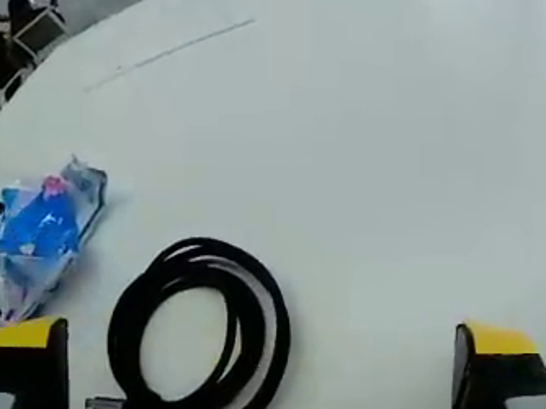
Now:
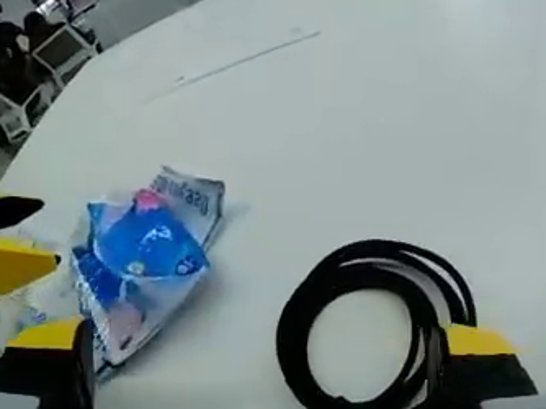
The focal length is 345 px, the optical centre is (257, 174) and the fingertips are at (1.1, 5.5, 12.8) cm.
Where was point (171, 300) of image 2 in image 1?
[44, 279]
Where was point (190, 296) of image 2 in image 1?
[62, 277]
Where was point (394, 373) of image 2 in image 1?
[207, 373]
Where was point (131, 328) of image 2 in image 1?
[13, 301]
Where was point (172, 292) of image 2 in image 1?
[44, 271]
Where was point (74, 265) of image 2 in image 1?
out of view
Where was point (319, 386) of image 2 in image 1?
[145, 382]
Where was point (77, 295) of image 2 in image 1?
out of view
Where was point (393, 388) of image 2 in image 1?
[205, 388]
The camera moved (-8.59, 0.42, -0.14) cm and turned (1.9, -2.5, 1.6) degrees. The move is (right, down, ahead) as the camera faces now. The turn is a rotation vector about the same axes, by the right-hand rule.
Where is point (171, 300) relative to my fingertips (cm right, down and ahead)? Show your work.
Same point in image 1: (44, 279)
Lens distortion: too large to triangulate
Estimated depth ≈ 21.1 cm
Right of the camera ≈ -5.7 cm
Down from the camera ≈ 8.3 cm
Offset = (right, down, depth) - fingertips = (-5.7, 8.3, 21.1) - (1.1, 5.5, 12.8) = (-6.8, 2.8, 8.3) cm
Is that point where the fingertips would close? no
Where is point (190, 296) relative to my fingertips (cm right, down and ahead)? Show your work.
Same point in image 1: (62, 277)
Lens distortion: too large to triangulate
Estimated depth ≈ 23.5 cm
Right of the camera ≈ -4.8 cm
Down from the camera ≈ 8.8 cm
Offset = (right, down, depth) - fingertips = (-4.8, 8.8, 23.5) - (1.1, 5.5, 12.8) = (-5.9, 3.3, 10.7) cm
Is that point where the fingertips would close? no
